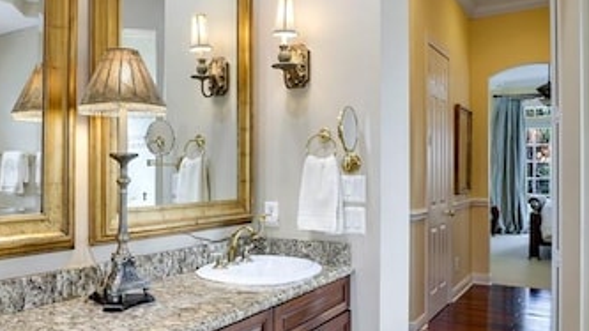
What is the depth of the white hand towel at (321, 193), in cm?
237.3
